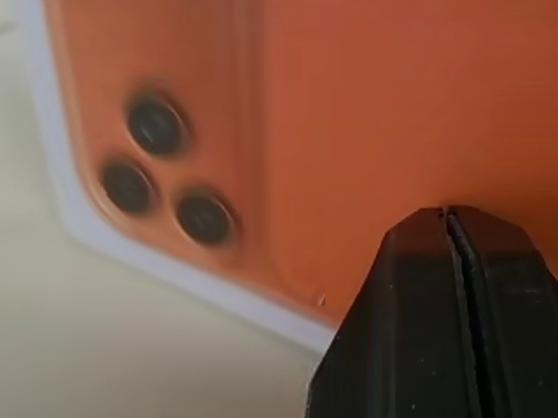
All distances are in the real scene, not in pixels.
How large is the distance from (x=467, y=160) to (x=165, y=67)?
0.177ft

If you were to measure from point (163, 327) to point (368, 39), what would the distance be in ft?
0.25

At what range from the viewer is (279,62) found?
0.339 ft

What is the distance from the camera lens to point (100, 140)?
137 millimetres

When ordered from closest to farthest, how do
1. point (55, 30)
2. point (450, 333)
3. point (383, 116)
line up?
point (450, 333)
point (383, 116)
point (55, 30)

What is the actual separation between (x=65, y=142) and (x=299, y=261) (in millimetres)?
55

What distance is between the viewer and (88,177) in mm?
146

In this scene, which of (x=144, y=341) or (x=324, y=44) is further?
(x=144, y=341)

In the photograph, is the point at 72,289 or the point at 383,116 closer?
the point at 383,116

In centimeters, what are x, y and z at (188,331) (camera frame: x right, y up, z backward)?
(-1.7, -2.4, -14.1)

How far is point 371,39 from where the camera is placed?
9.2cm

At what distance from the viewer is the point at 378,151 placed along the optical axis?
0.10 meters

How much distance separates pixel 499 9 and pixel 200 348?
0.09 metres

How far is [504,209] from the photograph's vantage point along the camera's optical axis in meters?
0.09

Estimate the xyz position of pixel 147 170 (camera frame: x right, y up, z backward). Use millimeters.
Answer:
(-24, 7, -134)

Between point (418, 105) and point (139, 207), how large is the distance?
0.226 feet

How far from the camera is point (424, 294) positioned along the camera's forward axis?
0.07 metres

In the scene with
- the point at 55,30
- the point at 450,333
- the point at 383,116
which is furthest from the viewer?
the point at 55,30

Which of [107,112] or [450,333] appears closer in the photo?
[450,333]

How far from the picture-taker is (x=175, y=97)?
0.12m

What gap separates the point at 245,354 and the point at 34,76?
2.66 inches

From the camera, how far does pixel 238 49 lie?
107 millimetres

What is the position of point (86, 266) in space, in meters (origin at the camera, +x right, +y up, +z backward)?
(-0.040, -0.012, -0.157)
